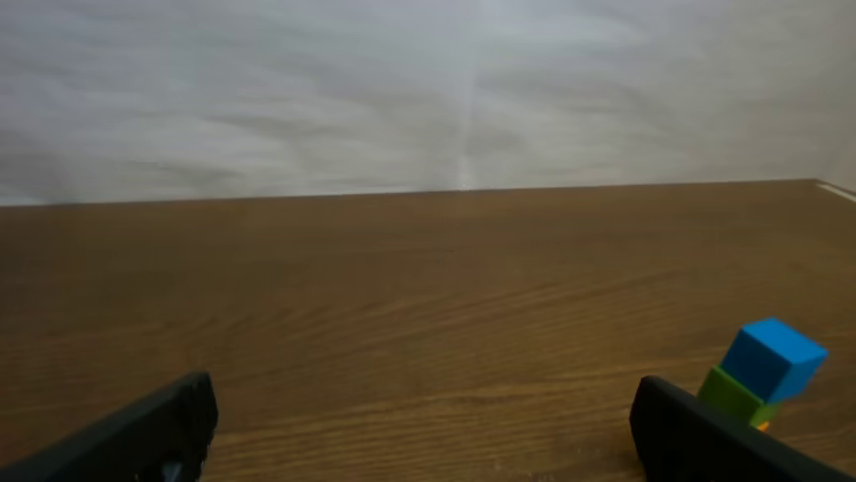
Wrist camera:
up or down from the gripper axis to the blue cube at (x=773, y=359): down
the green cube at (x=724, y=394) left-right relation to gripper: right
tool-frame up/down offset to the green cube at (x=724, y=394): 0.103 m down
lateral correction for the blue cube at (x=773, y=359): right
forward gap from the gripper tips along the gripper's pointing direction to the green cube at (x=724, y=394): 0.111 m
